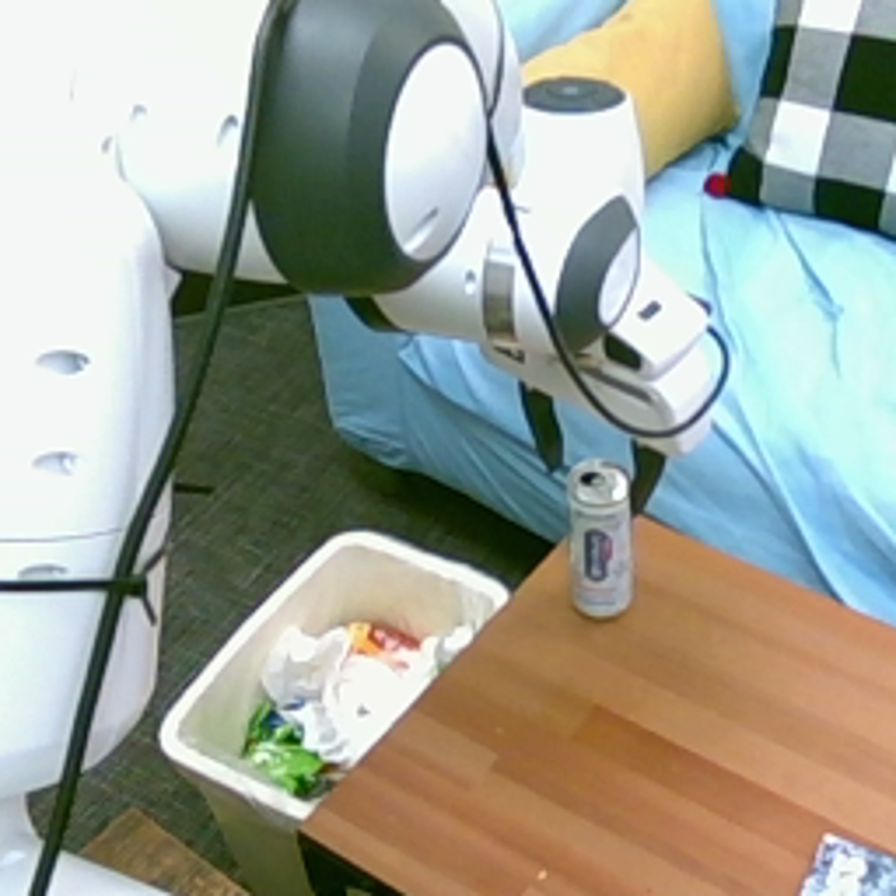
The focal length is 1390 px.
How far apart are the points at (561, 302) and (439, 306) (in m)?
0.08
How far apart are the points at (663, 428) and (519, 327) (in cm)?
18.4
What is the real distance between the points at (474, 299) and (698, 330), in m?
0.18
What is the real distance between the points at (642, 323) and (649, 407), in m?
0.07
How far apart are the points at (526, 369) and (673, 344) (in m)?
0.16
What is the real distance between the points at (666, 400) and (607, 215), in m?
0.16
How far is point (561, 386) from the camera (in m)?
1.03
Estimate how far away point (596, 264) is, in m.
0.81
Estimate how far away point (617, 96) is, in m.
0.84
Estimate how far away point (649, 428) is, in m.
0.99
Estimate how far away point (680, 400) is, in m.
0.95
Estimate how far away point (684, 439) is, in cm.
97.3
